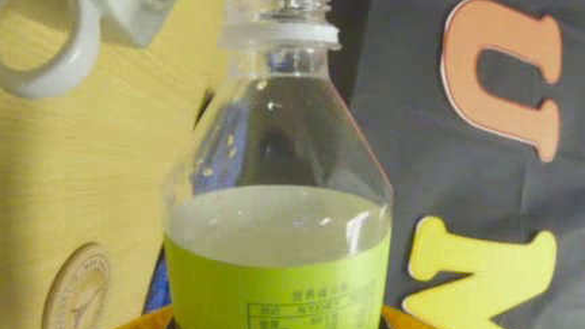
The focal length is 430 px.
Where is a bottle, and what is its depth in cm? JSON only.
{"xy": [278, 187], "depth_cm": 9.2}
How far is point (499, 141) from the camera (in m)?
0.738
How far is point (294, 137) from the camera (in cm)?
9.7
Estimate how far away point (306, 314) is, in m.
0.088
